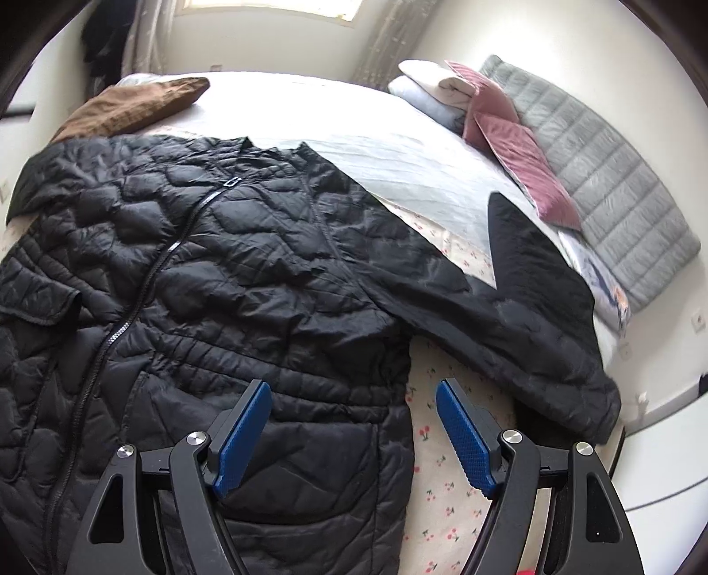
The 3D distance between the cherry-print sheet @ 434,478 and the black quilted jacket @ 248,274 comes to 0.28 meters.
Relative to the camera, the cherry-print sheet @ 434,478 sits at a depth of 0.24 meters.
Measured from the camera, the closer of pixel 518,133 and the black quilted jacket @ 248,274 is the black quilted jacket @ 248,274.
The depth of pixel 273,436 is 0.19 meters.
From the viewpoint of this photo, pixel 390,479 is 0.19 meters away.
